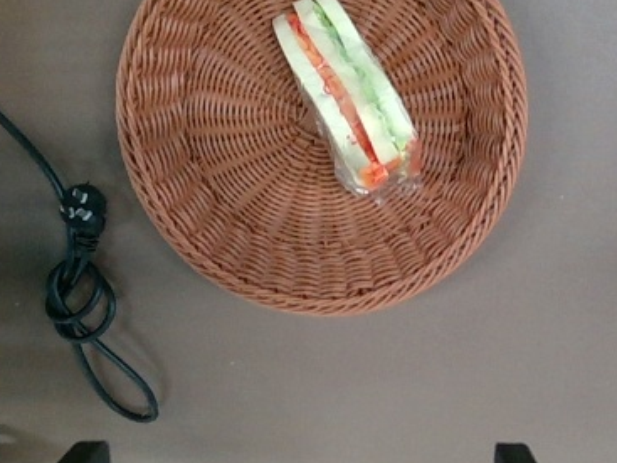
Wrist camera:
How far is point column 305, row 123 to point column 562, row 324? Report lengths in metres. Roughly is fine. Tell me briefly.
About 0.28 m.
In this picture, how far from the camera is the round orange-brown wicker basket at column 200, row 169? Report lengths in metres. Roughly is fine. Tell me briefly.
Estimated at 0.53 m.
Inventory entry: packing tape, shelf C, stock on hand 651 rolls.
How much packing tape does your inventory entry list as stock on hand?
651 rolls
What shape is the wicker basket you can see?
The wicker basket is round.
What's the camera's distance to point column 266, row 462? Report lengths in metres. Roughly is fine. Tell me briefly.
Maybe 0.62 m.
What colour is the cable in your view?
The cable is black.
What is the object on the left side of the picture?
A power cord with a plug
